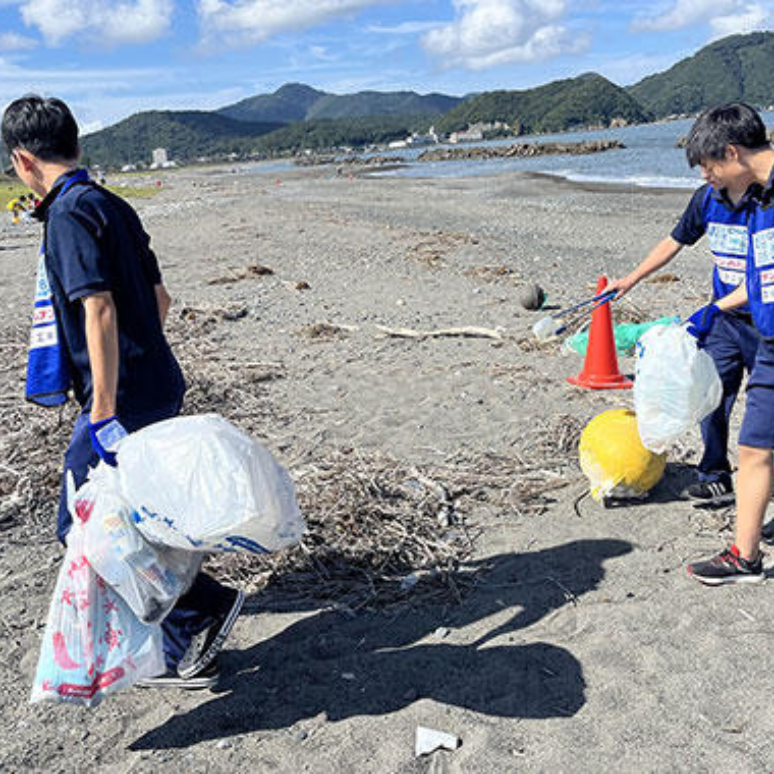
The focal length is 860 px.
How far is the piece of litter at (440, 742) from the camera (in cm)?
291.4
